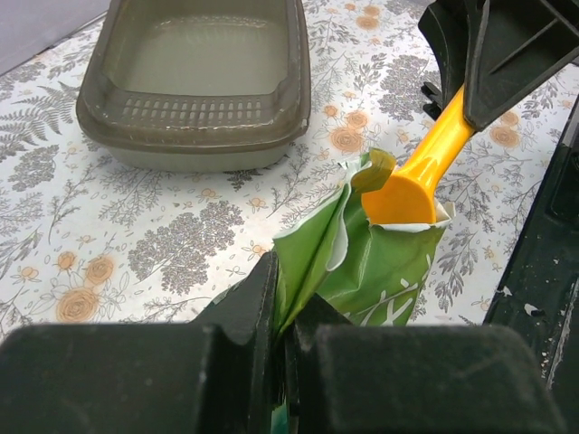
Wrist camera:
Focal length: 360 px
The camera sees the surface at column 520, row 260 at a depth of 39.0 centimeters.
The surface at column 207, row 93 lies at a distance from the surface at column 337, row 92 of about 18.7 centimeters.
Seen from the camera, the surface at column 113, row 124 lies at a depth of 36.0 centimeters.
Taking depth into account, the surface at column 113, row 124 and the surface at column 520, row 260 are 46.1 centimeters apart.
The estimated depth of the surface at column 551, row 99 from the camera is 52.5 centimeters.
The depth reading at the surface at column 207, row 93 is 49.9 centimeters.
